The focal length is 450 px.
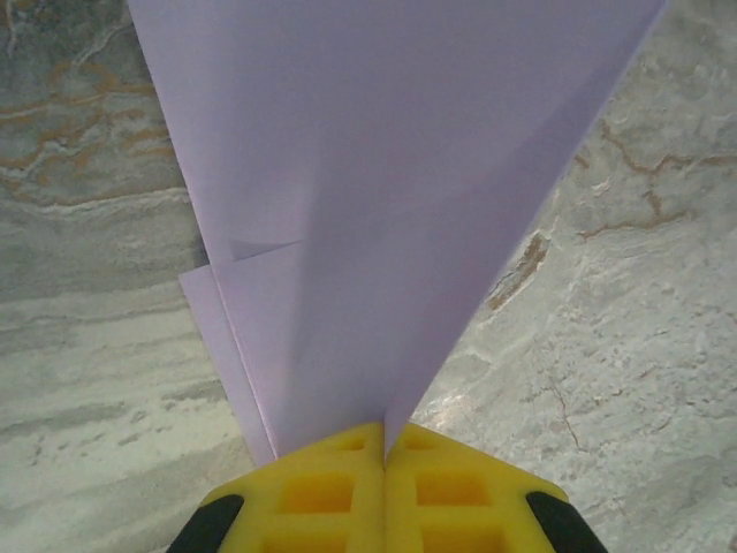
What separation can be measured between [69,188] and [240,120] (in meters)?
0.031

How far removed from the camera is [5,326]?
73 millimetres

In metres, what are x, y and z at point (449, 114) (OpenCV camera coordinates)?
(0.017, -0.037, 0.104)

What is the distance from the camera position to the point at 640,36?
0.426 ft

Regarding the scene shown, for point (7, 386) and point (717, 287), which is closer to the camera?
point (7, 386)

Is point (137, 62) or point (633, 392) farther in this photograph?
point (633, 392)

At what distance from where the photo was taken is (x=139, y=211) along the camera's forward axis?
0.081 meters

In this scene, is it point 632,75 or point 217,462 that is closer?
point 217,462

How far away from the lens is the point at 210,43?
81 mm

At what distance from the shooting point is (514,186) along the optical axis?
4.37 inches

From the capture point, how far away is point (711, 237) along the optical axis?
0.455 ft

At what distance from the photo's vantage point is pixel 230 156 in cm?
8.3

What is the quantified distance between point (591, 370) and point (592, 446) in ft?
0.066

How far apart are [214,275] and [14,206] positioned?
0.110ft

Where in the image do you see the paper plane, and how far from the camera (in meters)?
(380, 172), 0.096 meters

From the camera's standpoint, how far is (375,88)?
0.313ft

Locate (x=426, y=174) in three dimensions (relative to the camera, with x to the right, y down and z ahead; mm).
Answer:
(12, -23, 101)

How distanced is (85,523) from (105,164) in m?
0.062
